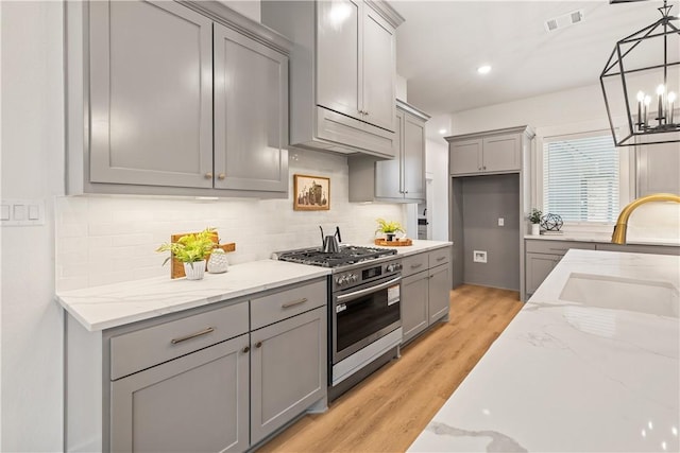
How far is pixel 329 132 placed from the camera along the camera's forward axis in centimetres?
241

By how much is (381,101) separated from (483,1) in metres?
1.18

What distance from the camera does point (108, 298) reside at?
60.5 inches

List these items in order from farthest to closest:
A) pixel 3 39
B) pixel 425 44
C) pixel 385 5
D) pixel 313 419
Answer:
pixel 425 44, pixel 385 5, pixel 313 419, pixel 3 39

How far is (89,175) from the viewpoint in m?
1.45

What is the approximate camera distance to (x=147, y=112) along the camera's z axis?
161cm

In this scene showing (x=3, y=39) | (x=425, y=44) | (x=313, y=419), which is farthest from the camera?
(x=425, y=44)

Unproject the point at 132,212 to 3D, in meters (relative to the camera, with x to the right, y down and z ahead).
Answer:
(-1.14, -0.08, 1.87)

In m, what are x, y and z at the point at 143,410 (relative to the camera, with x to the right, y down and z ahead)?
(-0.78, 0.73, 1.35)

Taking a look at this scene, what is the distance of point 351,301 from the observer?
7.64 ft

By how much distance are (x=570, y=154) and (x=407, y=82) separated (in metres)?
2.53

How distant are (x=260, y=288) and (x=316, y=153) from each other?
1594 mm

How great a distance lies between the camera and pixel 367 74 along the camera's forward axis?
9.05ft

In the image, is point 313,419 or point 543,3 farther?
point 543,3

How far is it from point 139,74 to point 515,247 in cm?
525

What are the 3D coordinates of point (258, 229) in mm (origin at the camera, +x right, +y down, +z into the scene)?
(-607, 24, 2549)

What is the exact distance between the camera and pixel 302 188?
2877mm

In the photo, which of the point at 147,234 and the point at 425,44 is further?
the point at 425,44

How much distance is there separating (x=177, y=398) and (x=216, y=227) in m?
1.10

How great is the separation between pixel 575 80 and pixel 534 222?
1.92 m

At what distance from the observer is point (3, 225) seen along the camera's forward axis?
1490 mm

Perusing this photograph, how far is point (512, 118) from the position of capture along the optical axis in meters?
5.30
